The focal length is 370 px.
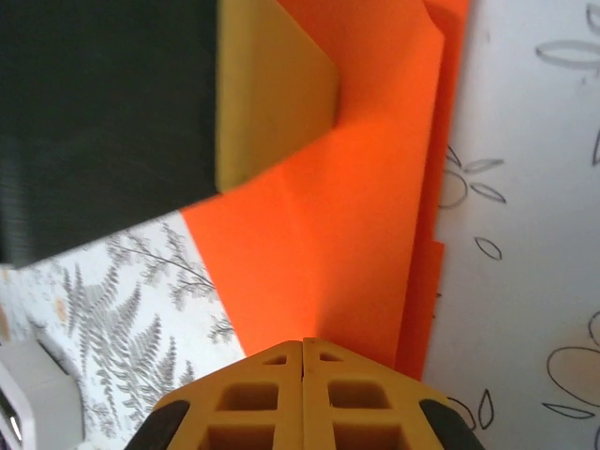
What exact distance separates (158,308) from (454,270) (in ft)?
0.416

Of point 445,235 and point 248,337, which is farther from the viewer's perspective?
point 248,337

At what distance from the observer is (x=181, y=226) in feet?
0.457

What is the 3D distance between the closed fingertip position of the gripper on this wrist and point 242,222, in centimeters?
4.5

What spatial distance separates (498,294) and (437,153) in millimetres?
32

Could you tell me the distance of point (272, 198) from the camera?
107 mm

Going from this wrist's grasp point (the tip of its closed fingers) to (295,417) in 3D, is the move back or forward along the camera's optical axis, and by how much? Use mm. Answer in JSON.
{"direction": "back", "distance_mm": 34}

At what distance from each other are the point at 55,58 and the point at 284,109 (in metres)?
0.036

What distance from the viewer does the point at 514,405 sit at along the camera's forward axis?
7.7 centimetres

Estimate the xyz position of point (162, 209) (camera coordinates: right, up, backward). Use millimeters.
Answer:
(-23, 2, -61)

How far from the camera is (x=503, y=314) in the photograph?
0.246 feet

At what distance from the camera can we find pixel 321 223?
0.319 ft

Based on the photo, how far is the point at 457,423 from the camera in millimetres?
57

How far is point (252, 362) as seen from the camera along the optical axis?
79 mm

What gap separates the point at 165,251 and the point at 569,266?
13.3 centimetres

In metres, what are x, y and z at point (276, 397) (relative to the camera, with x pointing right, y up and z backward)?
(-0.005, -0.033, -0.071)

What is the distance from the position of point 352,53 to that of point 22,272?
30.1 centimetres

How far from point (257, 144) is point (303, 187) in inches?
1.39

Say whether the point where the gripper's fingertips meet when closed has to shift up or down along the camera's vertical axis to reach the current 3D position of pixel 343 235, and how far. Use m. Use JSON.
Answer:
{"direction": "up", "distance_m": 0.031}

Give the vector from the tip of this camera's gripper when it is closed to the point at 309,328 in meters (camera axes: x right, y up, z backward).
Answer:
(0.002, 0.005, -0.011)

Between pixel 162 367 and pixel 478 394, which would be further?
pixel 162 367

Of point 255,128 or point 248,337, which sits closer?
point 255,128

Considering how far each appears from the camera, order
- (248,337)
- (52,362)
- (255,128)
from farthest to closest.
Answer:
1. (52,362)
2. (248,337)
3. (255,128)

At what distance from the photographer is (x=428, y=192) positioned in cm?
8.0

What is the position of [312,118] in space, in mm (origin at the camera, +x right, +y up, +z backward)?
(3, 23, -80)

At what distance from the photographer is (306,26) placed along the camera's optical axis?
91 millimetres

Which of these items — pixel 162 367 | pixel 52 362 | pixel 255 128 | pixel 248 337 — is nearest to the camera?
pixel 255 128
